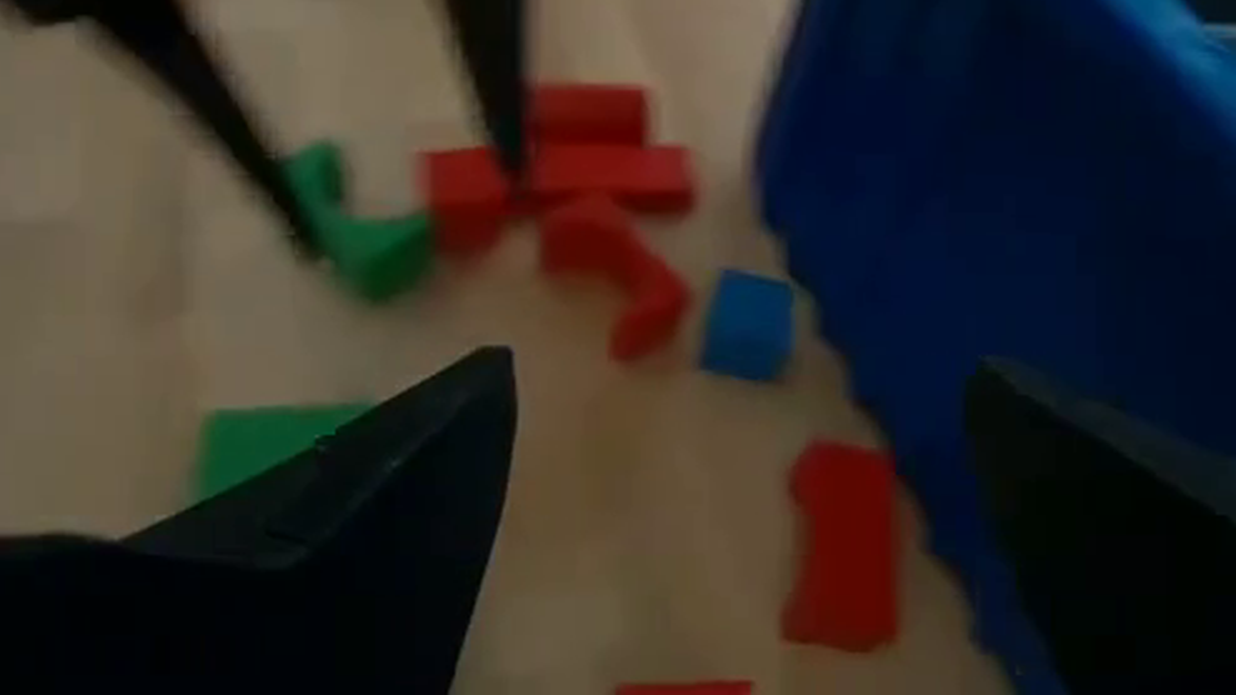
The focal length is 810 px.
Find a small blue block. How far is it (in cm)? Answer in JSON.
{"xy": [751, 303], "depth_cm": 31.7}
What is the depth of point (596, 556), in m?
0.274
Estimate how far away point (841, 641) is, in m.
0.265
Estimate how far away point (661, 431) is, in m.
0.308
